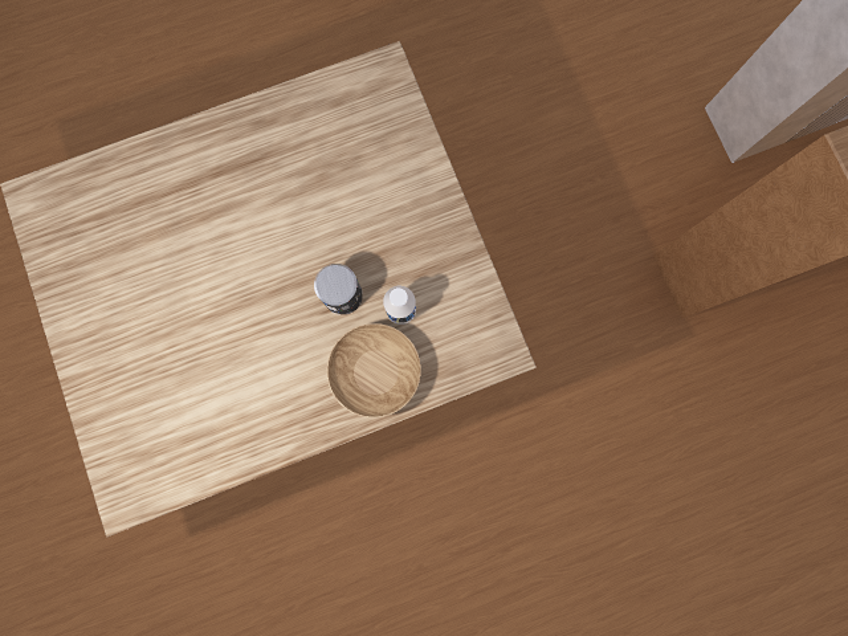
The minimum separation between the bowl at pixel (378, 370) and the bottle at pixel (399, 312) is 1.5 cm.
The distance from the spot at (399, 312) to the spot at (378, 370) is 14.3 cm.
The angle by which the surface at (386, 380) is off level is 1°.
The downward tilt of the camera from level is 81°.
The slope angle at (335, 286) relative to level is 0°.
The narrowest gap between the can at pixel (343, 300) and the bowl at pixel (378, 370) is 3.8 cm.
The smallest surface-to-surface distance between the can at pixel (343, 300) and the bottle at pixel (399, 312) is 4.8 cm.
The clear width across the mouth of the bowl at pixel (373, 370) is 16.2 cm.
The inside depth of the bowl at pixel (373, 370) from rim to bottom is 5.5 cm.
